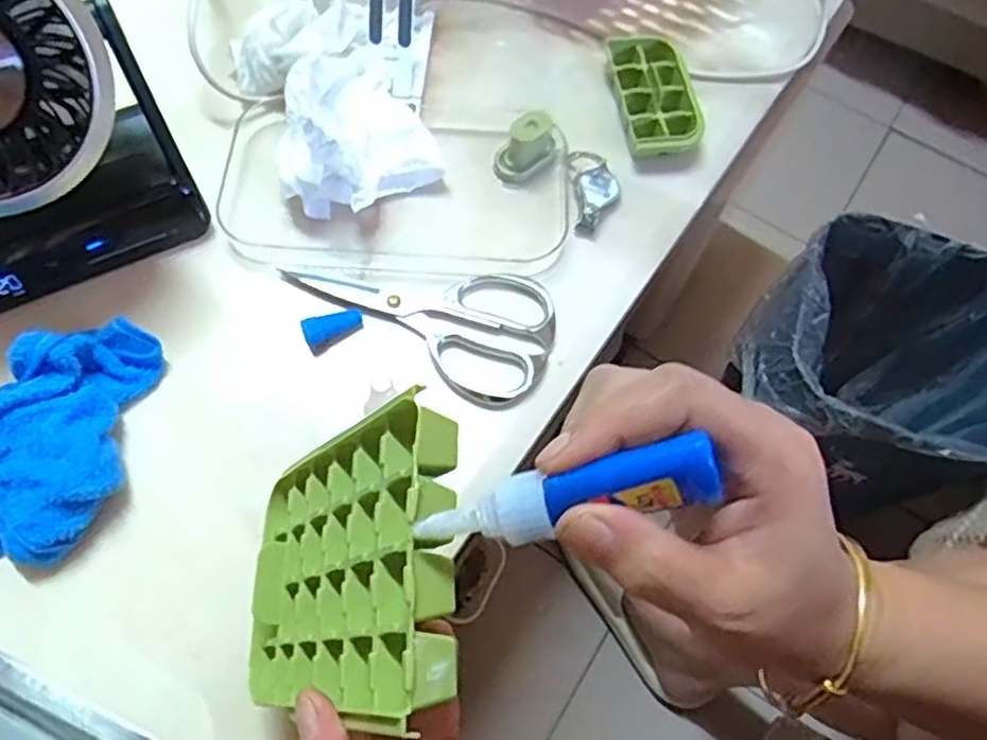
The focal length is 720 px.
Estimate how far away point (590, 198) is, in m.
0.517
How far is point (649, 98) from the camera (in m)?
0.540
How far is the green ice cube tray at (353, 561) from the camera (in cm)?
29.5
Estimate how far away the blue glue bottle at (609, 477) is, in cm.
21.5
